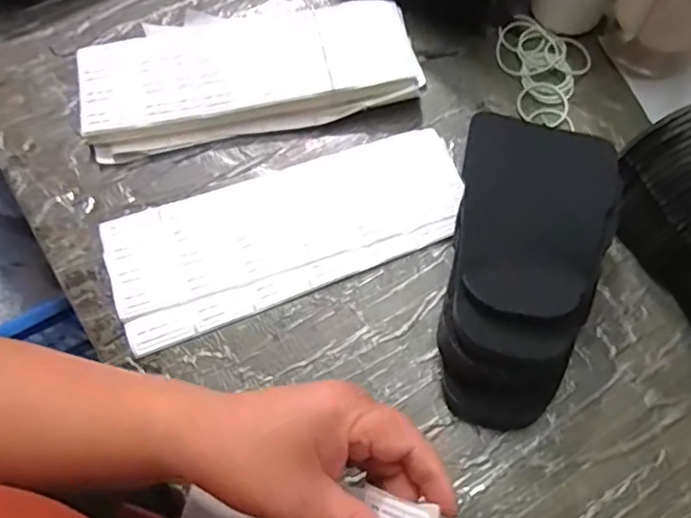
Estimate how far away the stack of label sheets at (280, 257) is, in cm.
44.8
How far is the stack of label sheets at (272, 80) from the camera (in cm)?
48.3
